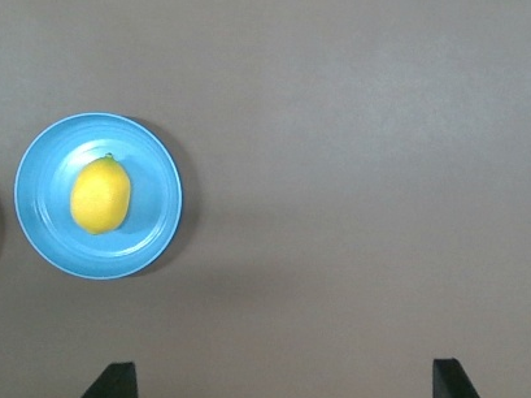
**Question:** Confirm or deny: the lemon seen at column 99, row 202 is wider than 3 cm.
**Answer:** Yes.

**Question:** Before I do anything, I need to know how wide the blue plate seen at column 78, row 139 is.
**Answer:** 20.4 cm

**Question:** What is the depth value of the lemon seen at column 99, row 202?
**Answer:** The lemon seen at column 99, row 202 sits about 55.8 cm away.

